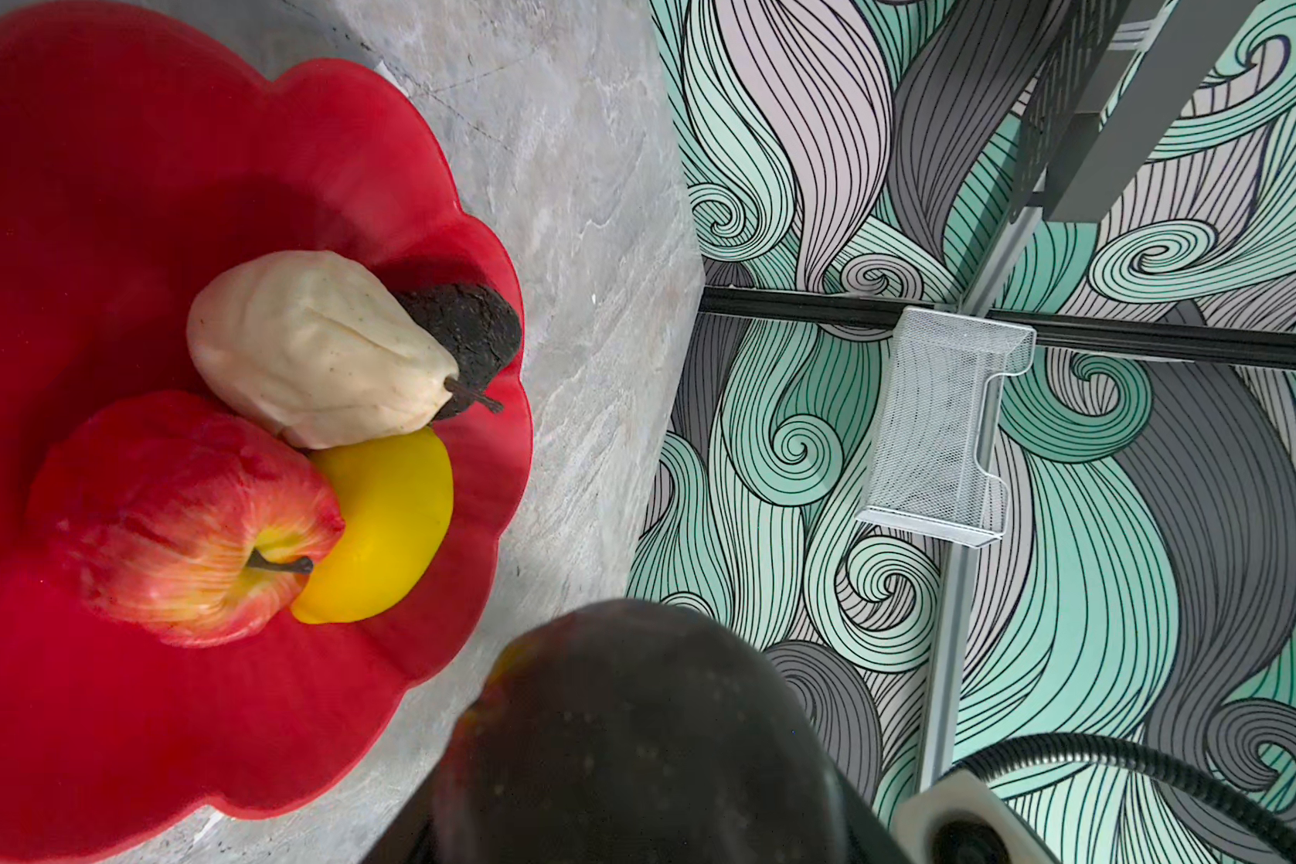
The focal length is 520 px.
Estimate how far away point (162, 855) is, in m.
0.205
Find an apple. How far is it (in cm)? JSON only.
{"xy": [181, 517], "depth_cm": 13.7}
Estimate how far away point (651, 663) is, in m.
0.068
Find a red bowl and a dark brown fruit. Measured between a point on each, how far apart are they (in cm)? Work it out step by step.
Red bowl: at (120, 162), depth: about 13.9 cm
Dark brown fruit: at (634, 787), depth: about 5.8 cm
Difference in the image plane: about 17.6 cm
Depth difference = 13.9 - 5.8 = 8.1 cm
Straight-line distance = sqrt(difference in the image plane^2 + depth difference^2) = sqrt(17.6^2 + 8.1^2) = 19.4 cm
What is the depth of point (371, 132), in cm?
19.2
